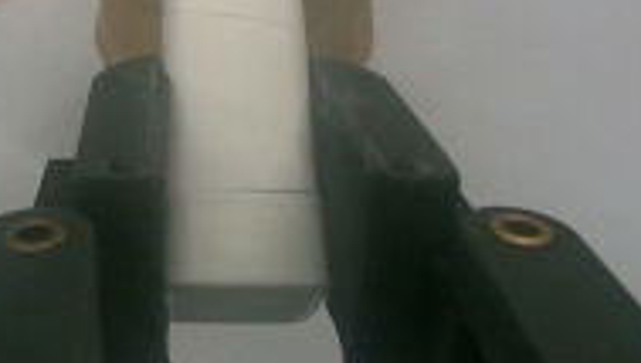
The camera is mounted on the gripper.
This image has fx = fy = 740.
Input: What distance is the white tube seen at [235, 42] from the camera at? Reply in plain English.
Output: Relative to the camera, the white tube seen at [235, 42] sits at a depth of 8.8 centimeters.
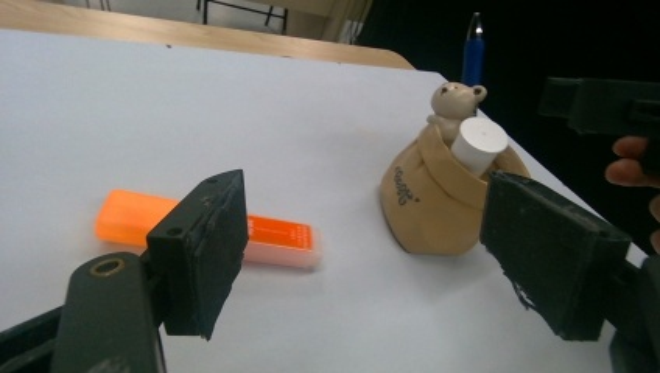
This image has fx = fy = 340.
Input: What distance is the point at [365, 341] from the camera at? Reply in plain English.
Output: Relative to the camera, the point at [365, 341] sits at a depth of 18.1 centimeters.
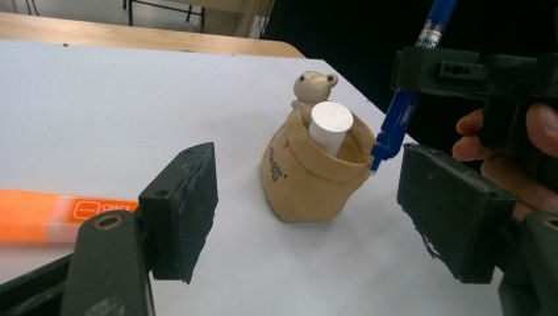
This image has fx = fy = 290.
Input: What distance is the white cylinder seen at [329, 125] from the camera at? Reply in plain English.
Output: Relative to the camera, the white cylinder seen at [329, 125] sits at a depth of 17.6 centimeters.
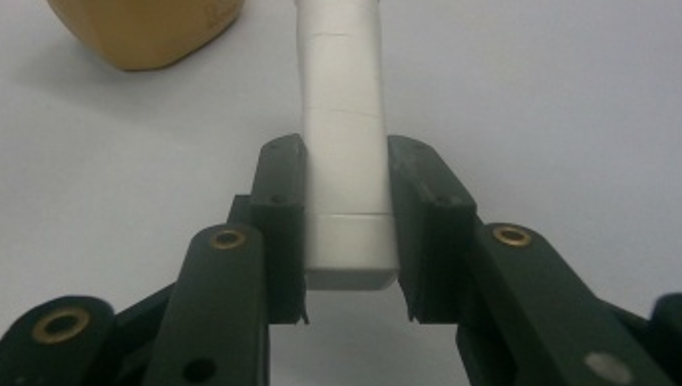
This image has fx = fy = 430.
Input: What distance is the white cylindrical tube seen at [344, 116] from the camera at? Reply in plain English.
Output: Relative to the camera, the white cylindrical tube seen at [344, 116] sits at a depth of 8.8 centimeters.
